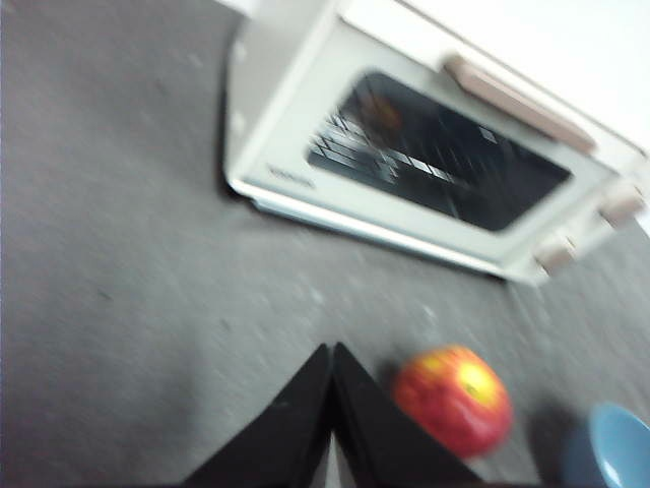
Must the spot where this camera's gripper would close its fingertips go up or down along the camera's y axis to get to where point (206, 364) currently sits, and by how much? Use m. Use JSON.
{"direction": "down", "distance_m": 0.044}

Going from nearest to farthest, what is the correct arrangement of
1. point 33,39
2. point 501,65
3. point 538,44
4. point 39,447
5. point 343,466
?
point 343,466 < point 39,447 < point 501,65 < point 538,44 < point 33,39

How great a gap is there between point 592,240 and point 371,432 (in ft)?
1.548

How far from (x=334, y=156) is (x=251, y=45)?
0.138 meters

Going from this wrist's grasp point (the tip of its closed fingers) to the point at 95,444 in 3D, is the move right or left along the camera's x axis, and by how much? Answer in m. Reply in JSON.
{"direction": "left", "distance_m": 0.118}

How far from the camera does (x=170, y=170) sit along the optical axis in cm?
37.6

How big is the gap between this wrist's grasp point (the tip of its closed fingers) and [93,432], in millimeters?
174

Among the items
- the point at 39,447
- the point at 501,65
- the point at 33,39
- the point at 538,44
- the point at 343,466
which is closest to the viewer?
the point at 343,466

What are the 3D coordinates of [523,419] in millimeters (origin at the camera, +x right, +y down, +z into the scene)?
(171, 156, 415)

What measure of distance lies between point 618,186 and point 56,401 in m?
0.450

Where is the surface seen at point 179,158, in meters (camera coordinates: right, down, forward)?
(-0.130, -0.073, 0.392)

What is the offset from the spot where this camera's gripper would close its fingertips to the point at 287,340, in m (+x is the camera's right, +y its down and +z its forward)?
(-0.033, 0.039, 0.208)

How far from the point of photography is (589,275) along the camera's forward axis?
71.5cm

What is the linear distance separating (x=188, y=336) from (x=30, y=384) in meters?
0.086

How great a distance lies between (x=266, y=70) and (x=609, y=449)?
433 mm

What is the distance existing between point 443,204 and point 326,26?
0.197 meters

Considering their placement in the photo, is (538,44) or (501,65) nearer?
(501,65)

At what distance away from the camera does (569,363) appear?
51.5cm

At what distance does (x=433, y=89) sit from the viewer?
1.044 ft

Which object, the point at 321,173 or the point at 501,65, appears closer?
the point at 501,65

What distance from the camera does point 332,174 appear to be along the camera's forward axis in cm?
36.7

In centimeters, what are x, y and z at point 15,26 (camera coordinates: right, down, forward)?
(-26.8, -18.5, 38.9)

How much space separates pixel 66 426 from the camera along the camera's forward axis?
226 mm

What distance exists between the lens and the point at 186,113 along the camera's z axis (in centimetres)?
43.6

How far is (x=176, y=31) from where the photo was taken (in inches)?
20.65

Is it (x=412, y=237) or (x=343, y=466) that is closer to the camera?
(x=343, y=466)

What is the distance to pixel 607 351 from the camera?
58.5 cm
